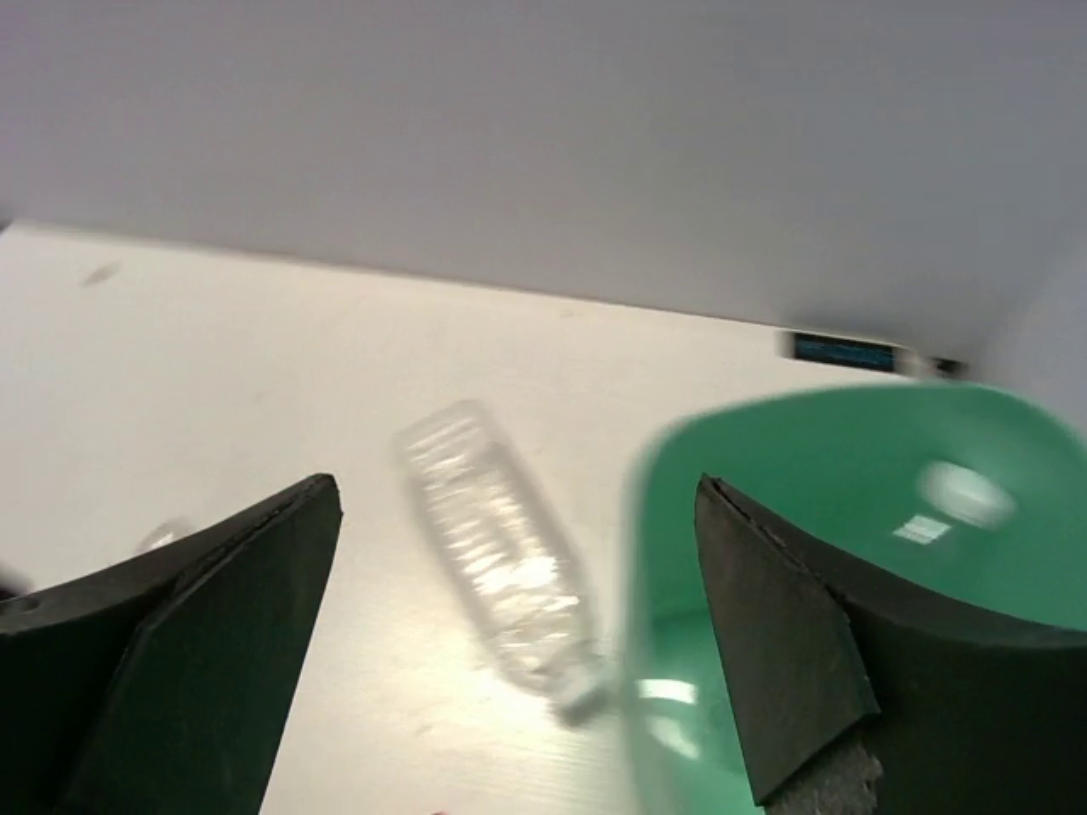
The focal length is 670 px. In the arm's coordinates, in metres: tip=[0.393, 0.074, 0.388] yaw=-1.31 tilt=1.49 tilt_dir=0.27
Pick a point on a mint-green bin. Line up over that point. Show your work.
Mint-green bin: at (836, 459)
Going straight down, the gripper lands at: (553, 745)
Error right in the picture ≈ 0.152 m
Error up in the picture ≈ 0.108 m
Picture right, in the arm's axes = (cos(yaw), sin(yaw)) = (cos(-1.31), sin(-1.31)) = (0.258, -0.966)
Picture up, in the arm's axes = (-sin(yaw), cos(yaw)) = (0.966, 0.258)
Move = error right · picture right + error up · picture up = 0.152 · (0.258, -0.966) + 0.108 · (0.966, 0.258) = (0.144, -0.119) m
Goal = tip + move = (0.393, 0.074) + (0.144, -0.119) = (0.537, -0.045) m
Length of the move = √(0.144² + (-0.119)²) = 0.187 m
Lined up to begin with (within 0.02 m)? 0.187 ≥ 0.02, so no
